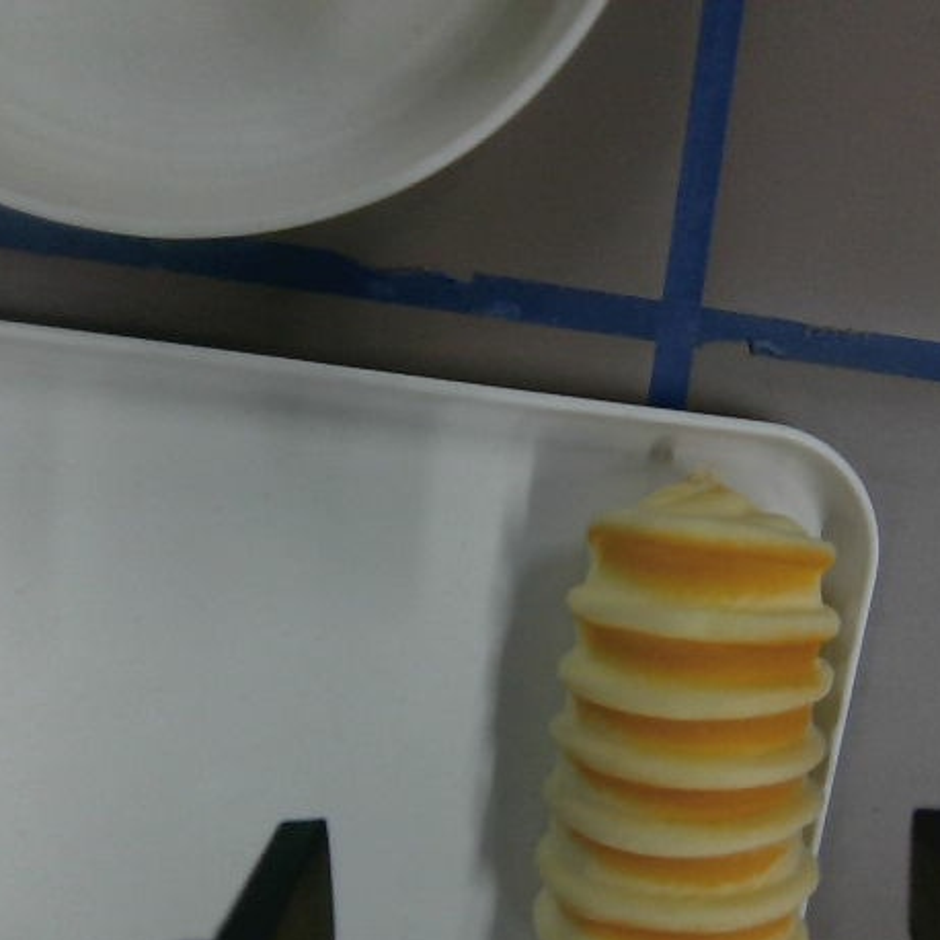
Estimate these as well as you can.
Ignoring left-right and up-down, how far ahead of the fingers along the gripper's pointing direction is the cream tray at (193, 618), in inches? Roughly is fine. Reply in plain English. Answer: The forward offset of the cream tray at (193, 618) from the gripper's fingertips along the gripper's pointing direction is 3 in.
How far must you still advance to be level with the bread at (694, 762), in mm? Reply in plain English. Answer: Projected onto the approach axis, the distance from the fingertips to the bread at (694, 762) comes to 44 mm.
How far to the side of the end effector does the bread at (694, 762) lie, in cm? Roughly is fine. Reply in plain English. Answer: Taken left-right from the claw, the bread at (694, 762) is located 2 cm right.
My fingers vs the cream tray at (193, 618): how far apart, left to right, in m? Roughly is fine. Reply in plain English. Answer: Lining my fingers up with the cream tray at (193, 618) takes a sideways move of 0.10 m left.
